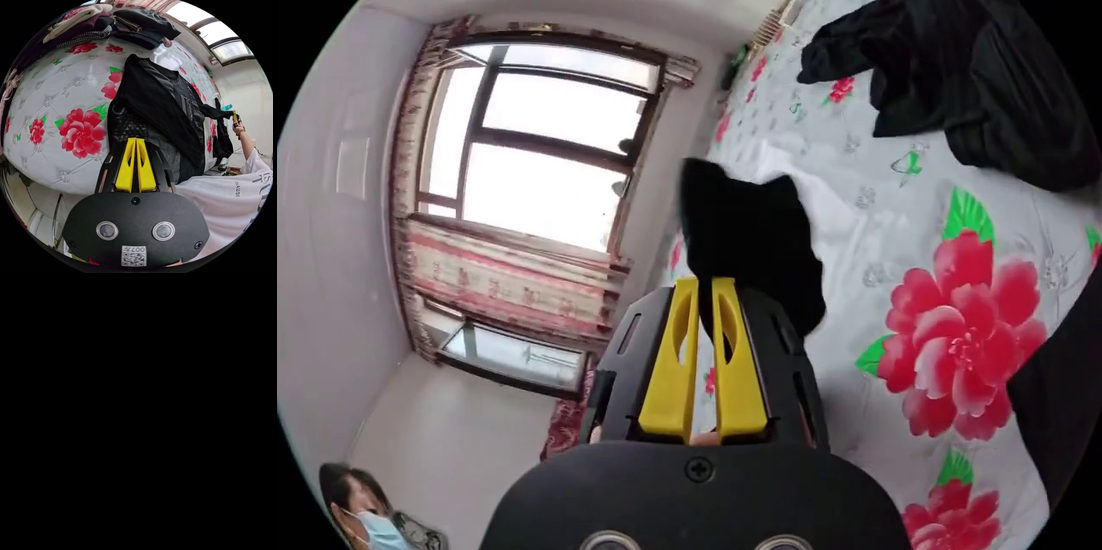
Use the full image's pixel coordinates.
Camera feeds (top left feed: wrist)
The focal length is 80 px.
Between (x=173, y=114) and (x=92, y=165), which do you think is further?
(x=173, y=114)

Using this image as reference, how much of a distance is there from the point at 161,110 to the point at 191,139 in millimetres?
184

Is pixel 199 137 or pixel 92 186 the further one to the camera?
pixel 199 137

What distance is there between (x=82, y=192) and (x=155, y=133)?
24.7cm

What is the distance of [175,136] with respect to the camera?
23.5 centimetres

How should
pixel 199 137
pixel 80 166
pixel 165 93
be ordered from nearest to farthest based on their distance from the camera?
pixel 80 166
pixel 165 93
pixel 199 137

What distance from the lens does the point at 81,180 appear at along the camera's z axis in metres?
0.14

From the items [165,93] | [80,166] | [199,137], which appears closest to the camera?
[80,166]

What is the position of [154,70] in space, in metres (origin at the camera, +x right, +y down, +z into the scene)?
(0.064, -0.250, 0.228)

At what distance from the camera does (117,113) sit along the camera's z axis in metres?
0.15

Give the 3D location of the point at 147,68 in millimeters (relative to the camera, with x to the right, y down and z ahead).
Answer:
(39, -251, 220)

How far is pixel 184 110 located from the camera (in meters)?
0.28

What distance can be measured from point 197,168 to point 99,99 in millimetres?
477

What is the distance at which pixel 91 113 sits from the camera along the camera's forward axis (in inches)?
6.48

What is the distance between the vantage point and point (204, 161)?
337 mm

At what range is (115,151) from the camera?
94mm

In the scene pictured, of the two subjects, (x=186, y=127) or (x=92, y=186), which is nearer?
(x=92, y=186)

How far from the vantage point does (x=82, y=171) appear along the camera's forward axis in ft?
0.48

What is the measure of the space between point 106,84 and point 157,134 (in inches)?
7.80

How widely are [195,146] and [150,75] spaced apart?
0.33 m

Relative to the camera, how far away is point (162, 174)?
6.9 cm

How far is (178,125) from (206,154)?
36.8cm

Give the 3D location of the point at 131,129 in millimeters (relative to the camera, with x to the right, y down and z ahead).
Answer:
(-14, -22, 190)
